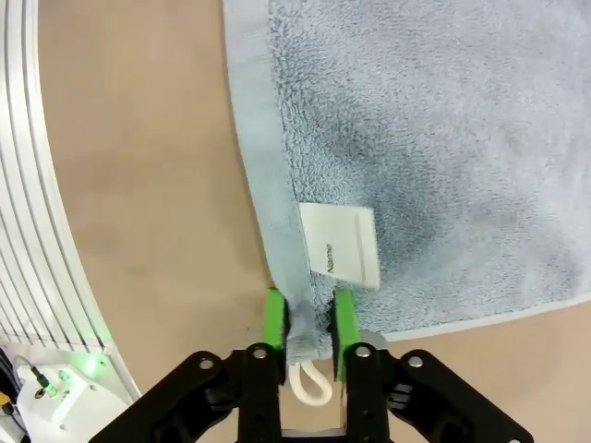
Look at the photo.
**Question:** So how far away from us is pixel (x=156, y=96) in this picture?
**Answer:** Depth: 117 mm.

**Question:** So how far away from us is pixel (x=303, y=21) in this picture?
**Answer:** Depth: 107 mm.

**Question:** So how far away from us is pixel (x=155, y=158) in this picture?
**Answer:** Depth: 127 mm.

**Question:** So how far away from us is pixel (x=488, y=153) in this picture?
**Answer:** Depth: 126 mm.

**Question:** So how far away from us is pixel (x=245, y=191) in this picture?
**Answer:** Depth: 133 mm.

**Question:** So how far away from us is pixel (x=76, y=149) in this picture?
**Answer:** Depth: 124 mm.

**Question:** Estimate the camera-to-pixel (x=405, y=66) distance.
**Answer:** Around 114 mm.

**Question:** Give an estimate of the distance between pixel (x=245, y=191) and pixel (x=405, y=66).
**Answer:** Roughly 80 mm in a straight line.

